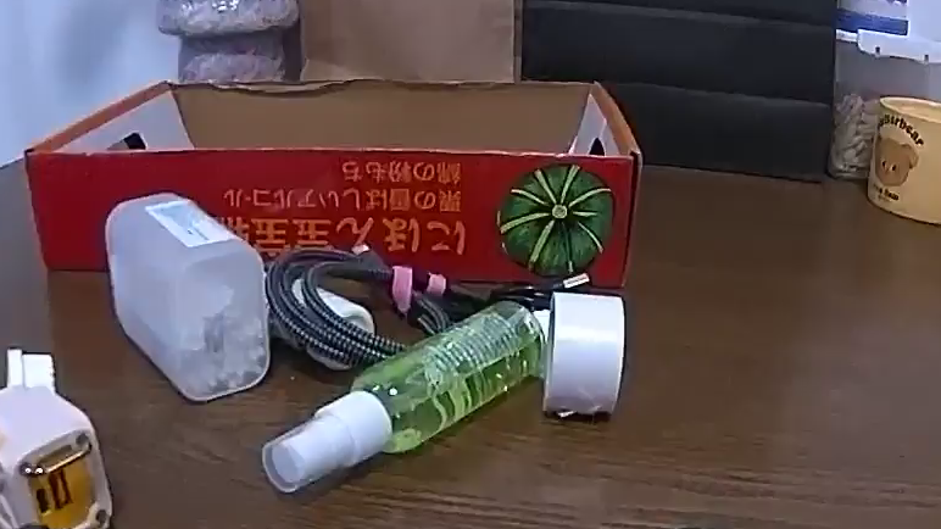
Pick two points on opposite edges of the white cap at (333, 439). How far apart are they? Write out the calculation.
Real size ≈ 4.6 cm
Opposite edges: (268, 477), (385, 410)
Apparent size = √((385 − 268)² + (477 − 410)²) = 135 px
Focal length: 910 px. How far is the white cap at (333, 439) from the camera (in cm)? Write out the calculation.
Depth = focal length × real size ÷ apparent size = 910 × 4.6 ÷ 135 = 31.0 cm
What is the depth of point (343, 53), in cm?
82.9
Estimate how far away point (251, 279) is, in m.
0.358
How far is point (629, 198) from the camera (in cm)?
44.6
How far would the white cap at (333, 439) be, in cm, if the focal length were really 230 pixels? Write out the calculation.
Depth = focal length × real size ÷ apparent size = 230 × 4.6 ÷ 135 = 7.8 cm
